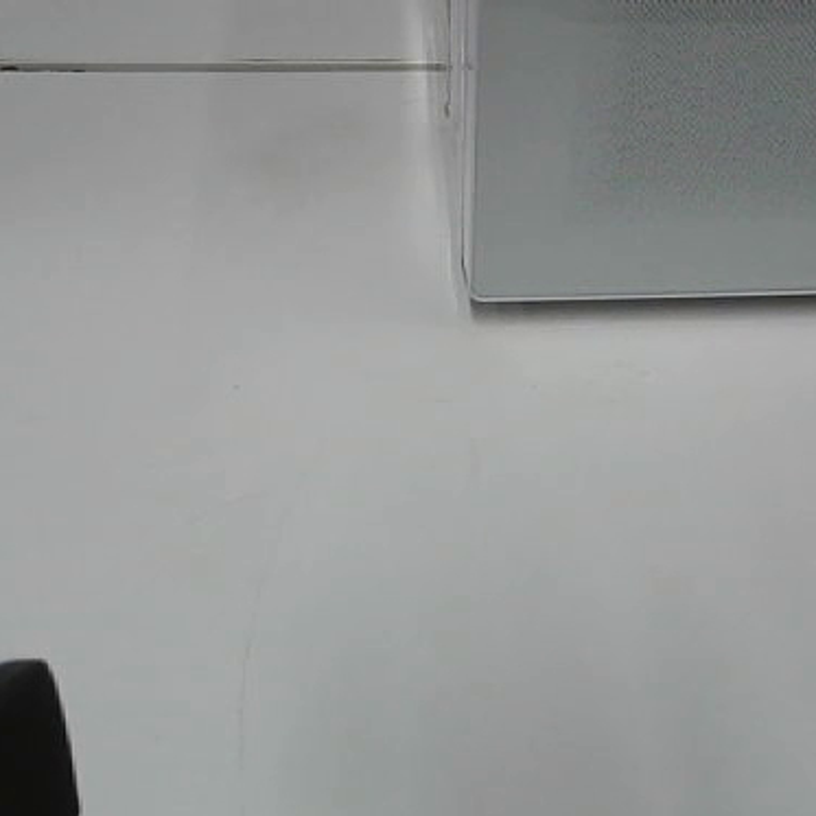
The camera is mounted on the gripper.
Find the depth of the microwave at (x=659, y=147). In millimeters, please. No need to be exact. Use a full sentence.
The microwave sits 471 mm from the camera.
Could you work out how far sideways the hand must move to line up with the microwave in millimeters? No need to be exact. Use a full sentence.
Taken left-right from the claw, the microwave is located 74 mm right.
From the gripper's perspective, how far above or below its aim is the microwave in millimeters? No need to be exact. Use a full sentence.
In the gripper's frame, the microwave sits relative to its pointing line, up or down, at 39 mm up.
